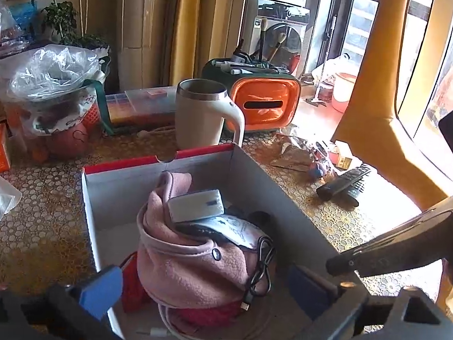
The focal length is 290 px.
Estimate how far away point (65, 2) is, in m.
1.195
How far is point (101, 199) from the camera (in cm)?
33.1
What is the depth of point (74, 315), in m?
0.073
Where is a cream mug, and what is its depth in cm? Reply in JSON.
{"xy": [204, 102], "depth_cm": 44.5}
